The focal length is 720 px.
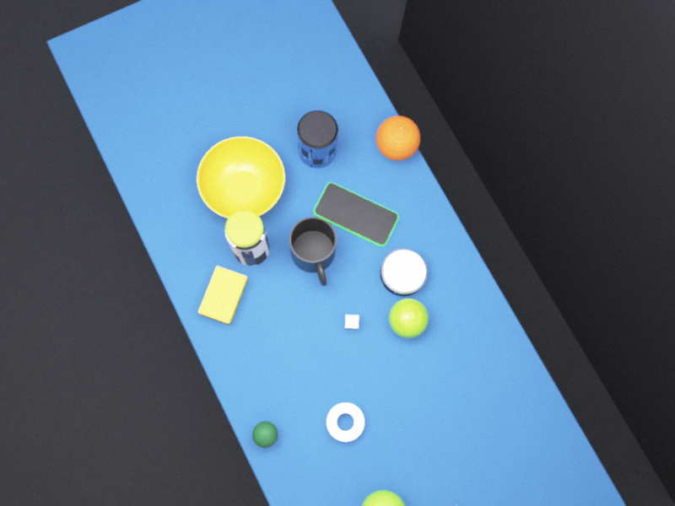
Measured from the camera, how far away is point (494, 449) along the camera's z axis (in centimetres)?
127.2

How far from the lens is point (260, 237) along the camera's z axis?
119.5cm

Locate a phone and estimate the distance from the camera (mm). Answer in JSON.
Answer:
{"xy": [356, 214], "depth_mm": 1356}

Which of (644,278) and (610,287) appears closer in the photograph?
(644,278)

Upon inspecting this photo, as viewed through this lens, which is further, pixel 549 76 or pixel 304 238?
pixel 549 76

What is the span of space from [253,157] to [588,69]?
0.667m

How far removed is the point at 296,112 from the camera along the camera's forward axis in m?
1.409

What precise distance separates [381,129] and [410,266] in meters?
0.263

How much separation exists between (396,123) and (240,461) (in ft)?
3.542

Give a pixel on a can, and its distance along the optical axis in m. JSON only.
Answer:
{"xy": [317, 138], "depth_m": 1.280}

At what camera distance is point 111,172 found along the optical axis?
4.487 feet

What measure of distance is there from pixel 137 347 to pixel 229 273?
32.44 inches

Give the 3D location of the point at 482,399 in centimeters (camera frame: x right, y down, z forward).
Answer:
(26.1, 26.4, 129.2)

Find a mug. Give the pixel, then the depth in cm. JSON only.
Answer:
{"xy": [313, 245], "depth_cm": 134.3}

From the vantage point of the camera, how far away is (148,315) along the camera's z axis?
2025 millimetres

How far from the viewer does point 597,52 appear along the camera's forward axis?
1.327 meters

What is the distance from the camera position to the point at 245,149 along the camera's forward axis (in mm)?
1359

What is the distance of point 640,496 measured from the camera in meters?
1.956

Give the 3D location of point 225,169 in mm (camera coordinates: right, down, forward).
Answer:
(-214, -159, 1368)

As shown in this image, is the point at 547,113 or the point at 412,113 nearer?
the point at 547,113
